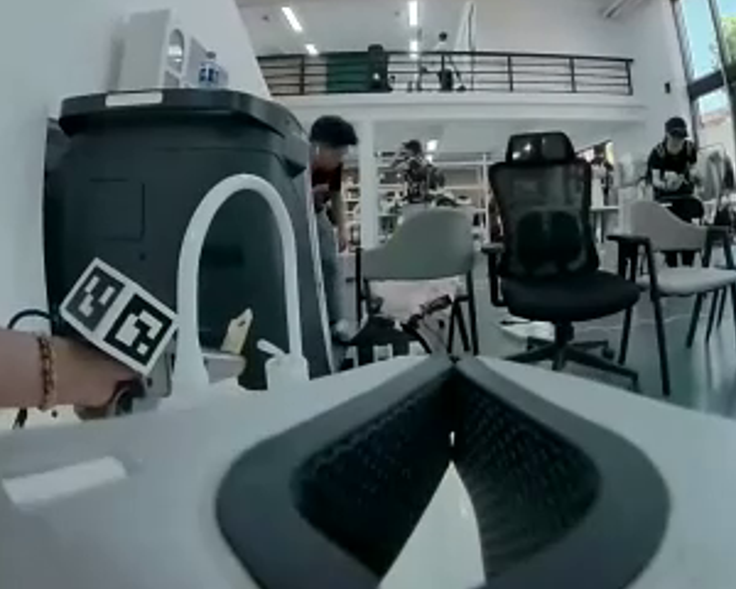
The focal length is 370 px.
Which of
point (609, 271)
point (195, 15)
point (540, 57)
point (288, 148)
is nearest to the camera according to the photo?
point (288, 148)

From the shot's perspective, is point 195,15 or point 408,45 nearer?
point 195,15

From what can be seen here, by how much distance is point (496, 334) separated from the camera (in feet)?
6.928

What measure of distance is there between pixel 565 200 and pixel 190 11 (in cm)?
285.3

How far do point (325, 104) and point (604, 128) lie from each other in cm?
464.8

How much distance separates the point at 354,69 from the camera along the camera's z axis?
501.7 cm

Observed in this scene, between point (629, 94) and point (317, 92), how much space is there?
5.316m

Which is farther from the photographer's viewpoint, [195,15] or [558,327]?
[195,15]

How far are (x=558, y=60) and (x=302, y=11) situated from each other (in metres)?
4.372

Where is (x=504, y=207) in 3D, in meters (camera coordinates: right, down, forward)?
(0.617, -0.382, 1.585)

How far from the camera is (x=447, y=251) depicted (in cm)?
137.0

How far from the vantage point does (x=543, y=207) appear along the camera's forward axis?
1532mm

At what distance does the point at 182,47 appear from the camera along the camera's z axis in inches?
72.15

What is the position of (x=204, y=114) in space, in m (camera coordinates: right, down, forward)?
(-0.330, -0.324, 0.656)

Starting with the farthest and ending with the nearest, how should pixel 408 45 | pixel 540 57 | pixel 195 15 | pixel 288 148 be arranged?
pixel 408 45, pixel 540 57, pixel 195 15, pixel 288 148

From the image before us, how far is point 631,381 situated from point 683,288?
0.430m

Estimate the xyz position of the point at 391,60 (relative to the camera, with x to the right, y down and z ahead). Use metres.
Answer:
(0.217, -3.477, 4.851)

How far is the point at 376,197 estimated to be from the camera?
5293 millimetres

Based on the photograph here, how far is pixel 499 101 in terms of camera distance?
471.4 centimetres

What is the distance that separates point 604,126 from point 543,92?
134.0 centimetres

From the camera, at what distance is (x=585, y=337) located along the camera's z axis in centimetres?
182.5

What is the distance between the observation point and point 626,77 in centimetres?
449.1

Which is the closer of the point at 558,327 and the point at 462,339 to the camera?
the point at 558,327
